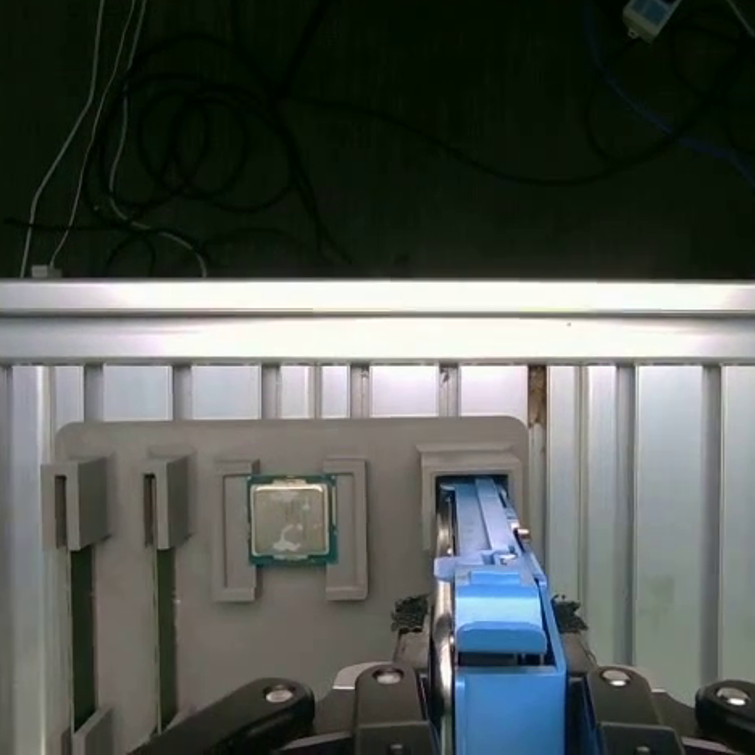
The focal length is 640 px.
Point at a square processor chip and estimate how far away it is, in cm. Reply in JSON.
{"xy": [289, 505], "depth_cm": 26.5}
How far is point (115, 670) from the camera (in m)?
0.274
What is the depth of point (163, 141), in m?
1.111
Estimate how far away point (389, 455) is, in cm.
27.7
